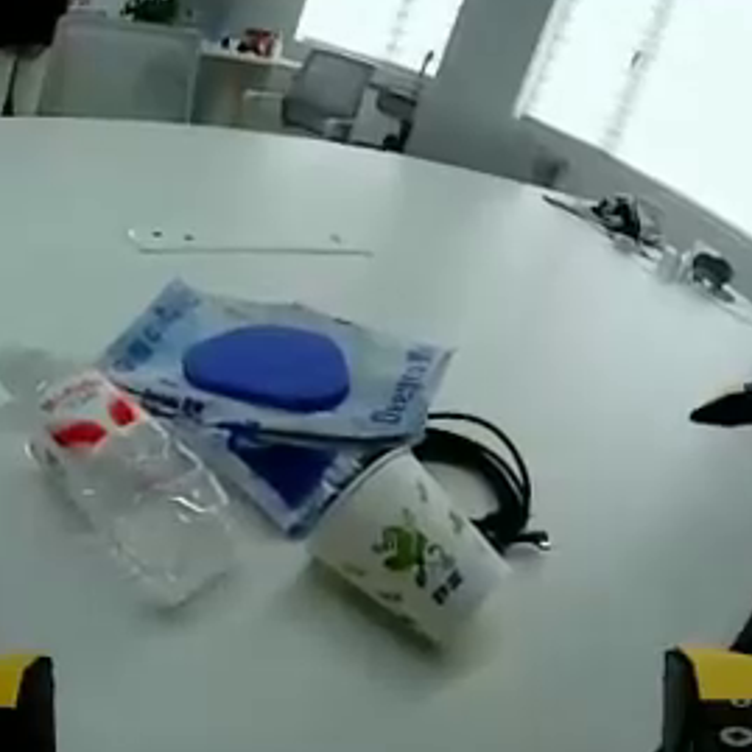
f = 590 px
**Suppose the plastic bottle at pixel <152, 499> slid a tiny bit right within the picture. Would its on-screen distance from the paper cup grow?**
No.

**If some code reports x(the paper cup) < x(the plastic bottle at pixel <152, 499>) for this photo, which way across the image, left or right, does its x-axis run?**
Left.

